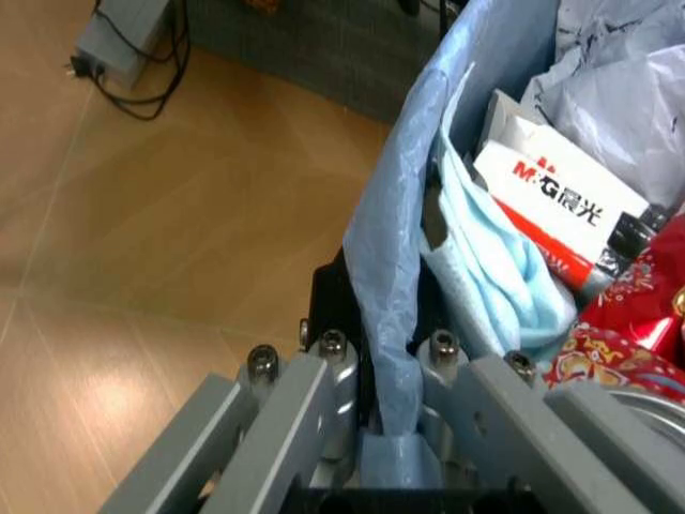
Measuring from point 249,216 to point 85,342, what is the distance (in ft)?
1.37

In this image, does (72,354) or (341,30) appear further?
(341,30)

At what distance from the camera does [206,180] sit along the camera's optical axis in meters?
0.91

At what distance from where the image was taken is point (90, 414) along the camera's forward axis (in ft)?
2.30

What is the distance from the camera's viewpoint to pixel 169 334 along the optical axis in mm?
787

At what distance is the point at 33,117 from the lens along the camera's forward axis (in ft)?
2.70

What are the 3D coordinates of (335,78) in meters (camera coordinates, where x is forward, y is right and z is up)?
(1.050, -0.014, 0.406)

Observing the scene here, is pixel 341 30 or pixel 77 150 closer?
pixel 77 150

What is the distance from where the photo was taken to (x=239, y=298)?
2.808ft

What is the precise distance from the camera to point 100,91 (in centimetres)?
88.6

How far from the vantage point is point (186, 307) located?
0.81 meters

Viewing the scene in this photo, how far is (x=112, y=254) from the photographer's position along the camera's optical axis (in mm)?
794

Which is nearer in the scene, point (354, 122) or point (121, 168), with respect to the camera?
point (121, 168)

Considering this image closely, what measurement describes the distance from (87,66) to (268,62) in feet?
1.52

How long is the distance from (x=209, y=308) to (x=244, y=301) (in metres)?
0.08

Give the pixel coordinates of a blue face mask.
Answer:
(482, 269)

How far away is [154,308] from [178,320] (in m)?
0.06

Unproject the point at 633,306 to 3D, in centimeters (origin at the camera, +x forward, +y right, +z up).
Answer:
(9.4, 7.9, -1.0)
